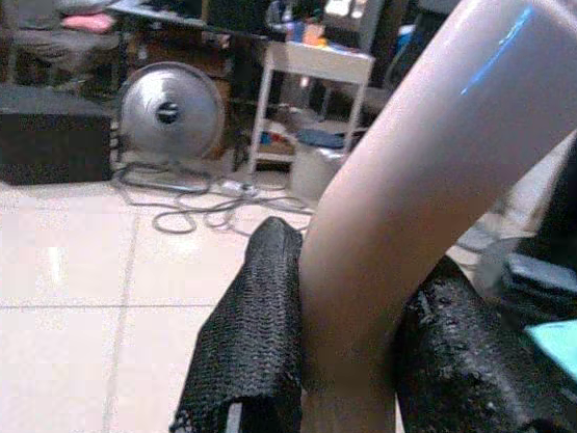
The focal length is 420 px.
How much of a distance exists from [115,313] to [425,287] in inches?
45.65

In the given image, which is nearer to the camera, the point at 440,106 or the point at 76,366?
the point at 440,106

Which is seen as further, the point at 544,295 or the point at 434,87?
the point at 544,295

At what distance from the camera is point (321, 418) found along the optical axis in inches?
3.09

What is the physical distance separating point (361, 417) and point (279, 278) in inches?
1.27

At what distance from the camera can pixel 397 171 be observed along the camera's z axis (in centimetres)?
6.1

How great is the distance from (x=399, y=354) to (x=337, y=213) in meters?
0.025

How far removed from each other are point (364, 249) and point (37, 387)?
104.3 cm

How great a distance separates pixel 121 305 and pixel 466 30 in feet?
3.915

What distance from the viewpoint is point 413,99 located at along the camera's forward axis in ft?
0.203

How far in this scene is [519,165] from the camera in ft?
0.202

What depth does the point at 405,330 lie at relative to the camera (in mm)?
66

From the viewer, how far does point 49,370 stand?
93.1 cm

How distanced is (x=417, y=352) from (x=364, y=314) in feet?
0.033

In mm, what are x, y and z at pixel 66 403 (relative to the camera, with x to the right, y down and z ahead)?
(-451, 380, 876)

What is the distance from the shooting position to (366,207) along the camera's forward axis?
6.3 centimetres

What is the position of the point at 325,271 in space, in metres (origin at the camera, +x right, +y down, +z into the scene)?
(0.006, 0.009, 0.068)

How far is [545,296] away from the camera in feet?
2.809

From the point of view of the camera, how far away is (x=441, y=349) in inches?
2.29

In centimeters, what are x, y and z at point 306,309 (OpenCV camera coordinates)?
(0.3, 1.6, 7.1)

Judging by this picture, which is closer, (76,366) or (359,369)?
(359,369)
